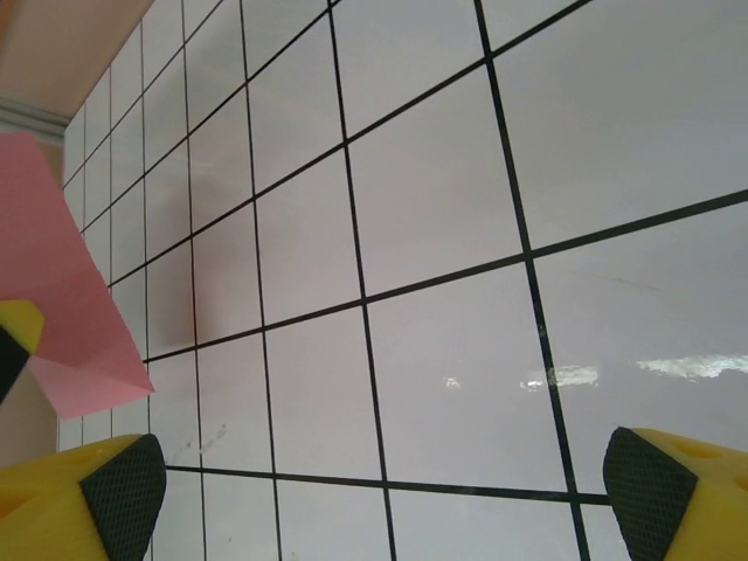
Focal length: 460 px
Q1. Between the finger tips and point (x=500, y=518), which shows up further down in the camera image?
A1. In the camera image, point (x=500, y=518) appears further down.

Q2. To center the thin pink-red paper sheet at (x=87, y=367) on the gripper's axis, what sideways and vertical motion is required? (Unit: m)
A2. It's 0.183m to the left and 0.102m down.

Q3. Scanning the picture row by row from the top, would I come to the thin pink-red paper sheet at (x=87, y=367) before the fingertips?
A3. Yes.

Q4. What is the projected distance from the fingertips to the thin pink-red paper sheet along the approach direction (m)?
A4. Approximately 0.166m.

